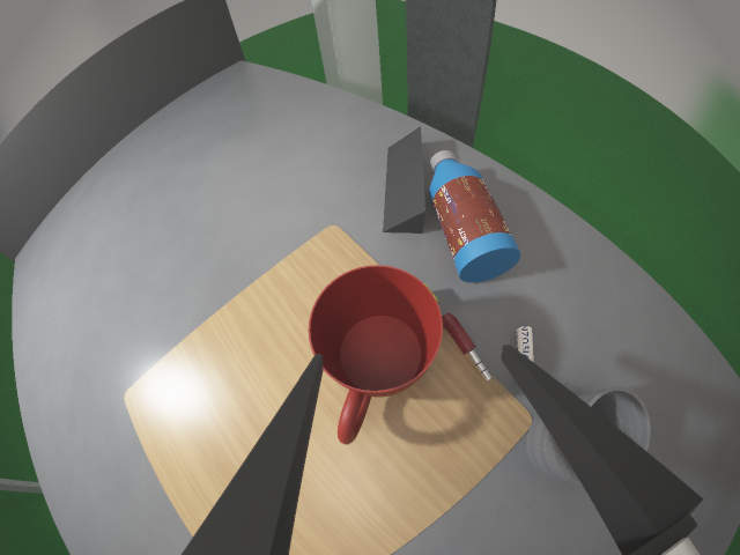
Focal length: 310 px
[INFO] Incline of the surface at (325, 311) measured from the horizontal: 89°
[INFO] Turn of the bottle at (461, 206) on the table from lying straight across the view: 80°
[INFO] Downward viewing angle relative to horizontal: 62°
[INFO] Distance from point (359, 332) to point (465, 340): 3 inches
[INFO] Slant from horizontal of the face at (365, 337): 0°
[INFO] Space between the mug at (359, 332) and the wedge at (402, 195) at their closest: 3 inches
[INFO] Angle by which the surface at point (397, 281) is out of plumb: 1°
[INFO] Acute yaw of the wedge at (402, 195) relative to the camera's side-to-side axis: 86°
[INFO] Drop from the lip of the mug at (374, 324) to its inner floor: 3 inches
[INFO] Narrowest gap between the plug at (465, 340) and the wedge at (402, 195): 4 inches
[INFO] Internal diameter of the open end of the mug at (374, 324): 3 inches
